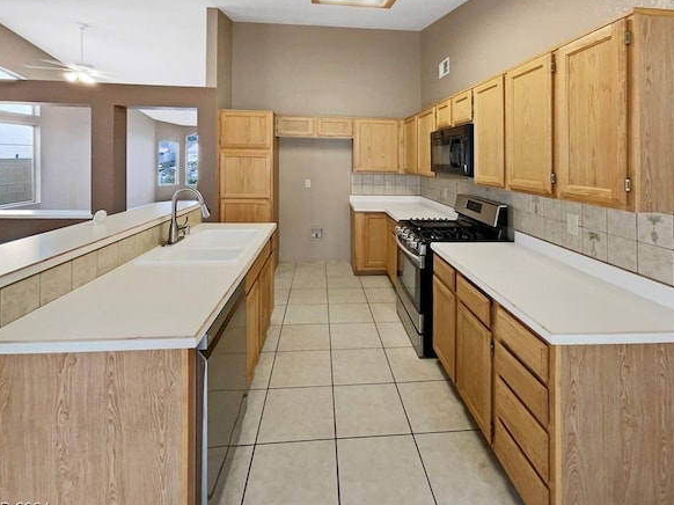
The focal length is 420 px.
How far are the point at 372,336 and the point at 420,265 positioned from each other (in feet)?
2.93

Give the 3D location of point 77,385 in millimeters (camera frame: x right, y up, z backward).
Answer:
(-789, -402, -1316)

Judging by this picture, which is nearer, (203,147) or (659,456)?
(659,456)

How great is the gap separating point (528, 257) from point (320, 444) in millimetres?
1627

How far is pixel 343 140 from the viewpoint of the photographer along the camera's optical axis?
6052 millimetres

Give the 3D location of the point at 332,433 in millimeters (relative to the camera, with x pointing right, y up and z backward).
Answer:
(-20, -972, -2294)

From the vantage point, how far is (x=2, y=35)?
20.0 ft

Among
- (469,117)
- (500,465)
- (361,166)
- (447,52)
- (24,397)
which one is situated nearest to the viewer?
(24,397)

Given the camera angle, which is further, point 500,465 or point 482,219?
point 482,219

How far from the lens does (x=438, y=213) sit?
4.89m

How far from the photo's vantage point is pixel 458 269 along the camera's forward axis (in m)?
2.42

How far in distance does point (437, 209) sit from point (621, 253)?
3.21 meters

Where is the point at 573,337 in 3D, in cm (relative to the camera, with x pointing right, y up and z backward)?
(80, -29, -142)

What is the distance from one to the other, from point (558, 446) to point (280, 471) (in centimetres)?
122

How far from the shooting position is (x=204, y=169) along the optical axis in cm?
515

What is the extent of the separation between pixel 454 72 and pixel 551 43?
6.66 ft

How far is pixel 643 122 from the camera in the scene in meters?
1.49

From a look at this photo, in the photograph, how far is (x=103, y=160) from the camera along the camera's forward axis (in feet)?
17.7

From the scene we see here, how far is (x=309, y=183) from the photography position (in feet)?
19.9

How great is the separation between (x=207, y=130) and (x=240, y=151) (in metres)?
0.45

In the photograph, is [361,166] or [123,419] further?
[361,166]

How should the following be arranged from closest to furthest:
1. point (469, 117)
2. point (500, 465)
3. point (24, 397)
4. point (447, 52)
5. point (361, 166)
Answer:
1. point (24, 397)
2. point (500, 465)
3. point (469, 117)
4. point (447, 52)
5. point (361, 166)

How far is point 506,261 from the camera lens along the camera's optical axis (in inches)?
97.7
